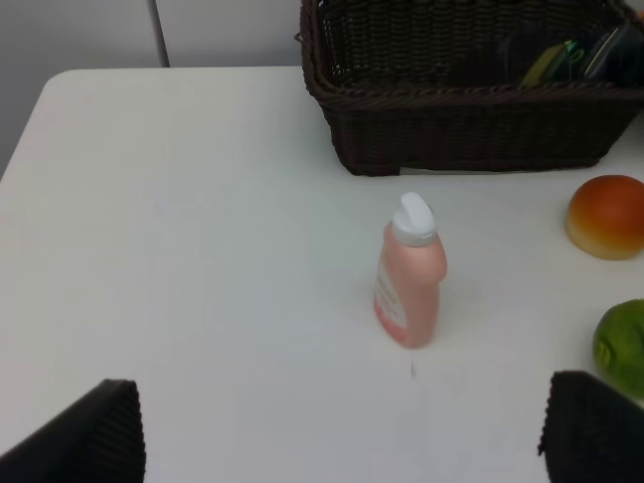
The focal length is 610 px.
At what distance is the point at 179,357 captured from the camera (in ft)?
1.395

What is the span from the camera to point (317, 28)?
546 millimetres

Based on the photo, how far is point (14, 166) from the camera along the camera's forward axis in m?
0.558

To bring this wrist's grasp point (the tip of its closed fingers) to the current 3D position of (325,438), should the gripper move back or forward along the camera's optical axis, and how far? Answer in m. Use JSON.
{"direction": "forward", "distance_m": 0.263}

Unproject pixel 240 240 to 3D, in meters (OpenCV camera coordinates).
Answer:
(-0.071, -0.004, 0.499)

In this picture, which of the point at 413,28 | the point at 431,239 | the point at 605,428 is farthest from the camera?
the point at 413,28

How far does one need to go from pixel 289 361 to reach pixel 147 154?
262 millimetres

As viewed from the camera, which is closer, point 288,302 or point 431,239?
point 431,239

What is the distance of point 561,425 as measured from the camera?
4.53 inches

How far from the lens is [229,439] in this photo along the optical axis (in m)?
0.386

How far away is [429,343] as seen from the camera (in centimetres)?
43.4

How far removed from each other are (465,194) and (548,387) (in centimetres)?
19.1

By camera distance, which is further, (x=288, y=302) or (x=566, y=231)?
(x=566, y=231)

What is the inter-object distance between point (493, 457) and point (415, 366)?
0.249 feet

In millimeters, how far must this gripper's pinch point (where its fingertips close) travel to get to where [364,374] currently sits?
300

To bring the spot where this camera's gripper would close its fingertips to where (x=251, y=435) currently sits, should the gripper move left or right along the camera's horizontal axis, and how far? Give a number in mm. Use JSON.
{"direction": "left", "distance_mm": 52}

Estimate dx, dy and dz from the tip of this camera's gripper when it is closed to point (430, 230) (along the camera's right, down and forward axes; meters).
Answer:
(0.056, -0.039, 0.233)

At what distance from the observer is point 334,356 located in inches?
16.80

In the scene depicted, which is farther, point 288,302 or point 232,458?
point 288,302

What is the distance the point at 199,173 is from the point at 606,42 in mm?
354

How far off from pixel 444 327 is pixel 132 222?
0.269 m

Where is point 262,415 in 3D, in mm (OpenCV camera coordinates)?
(-43, 110, 397)

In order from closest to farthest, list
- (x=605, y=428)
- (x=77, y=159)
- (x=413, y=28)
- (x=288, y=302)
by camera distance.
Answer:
(x=605, y=428)
(x=288, y=302)
(x=77, y=159)
(x=413, y=28)

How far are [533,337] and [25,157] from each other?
467mm

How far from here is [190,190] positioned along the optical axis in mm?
538

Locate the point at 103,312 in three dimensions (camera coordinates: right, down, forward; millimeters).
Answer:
(-165, 49, 451)

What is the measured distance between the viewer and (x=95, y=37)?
67.2cm
